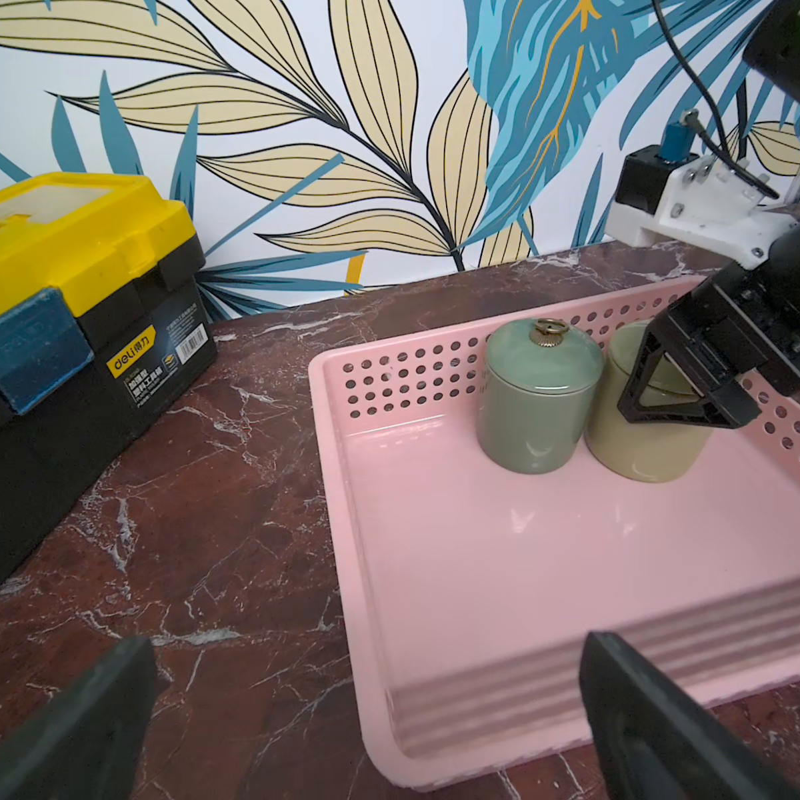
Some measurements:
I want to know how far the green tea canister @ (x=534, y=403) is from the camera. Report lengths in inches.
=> 11.8 in
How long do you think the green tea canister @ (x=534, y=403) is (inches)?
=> 4.3 in
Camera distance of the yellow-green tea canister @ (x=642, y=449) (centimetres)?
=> 31.6 cm
